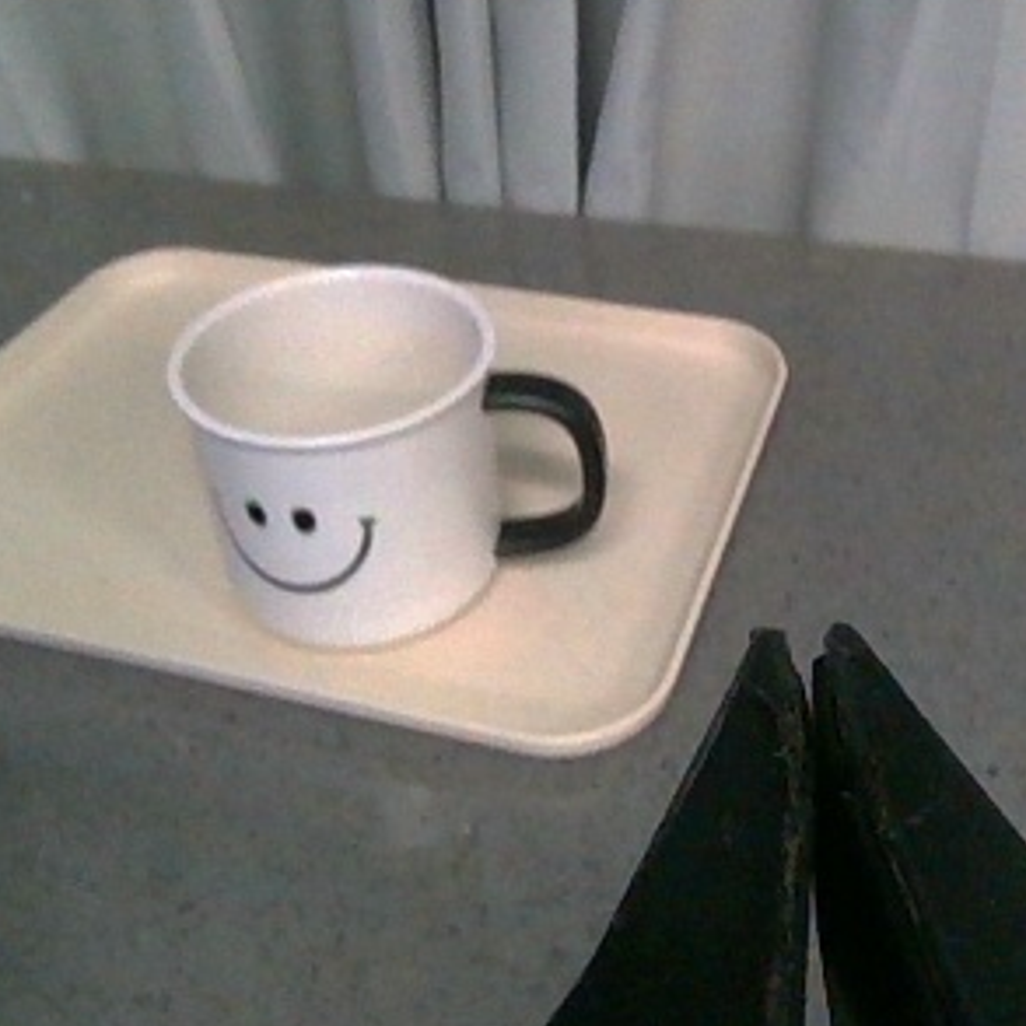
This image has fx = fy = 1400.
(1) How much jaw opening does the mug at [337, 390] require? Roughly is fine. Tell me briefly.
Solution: The mug at [337, 390] is approximately 11cm in width.
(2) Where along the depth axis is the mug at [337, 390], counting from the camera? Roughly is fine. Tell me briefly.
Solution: The mug at [337, 390] appears at a camera distance of 47cm.
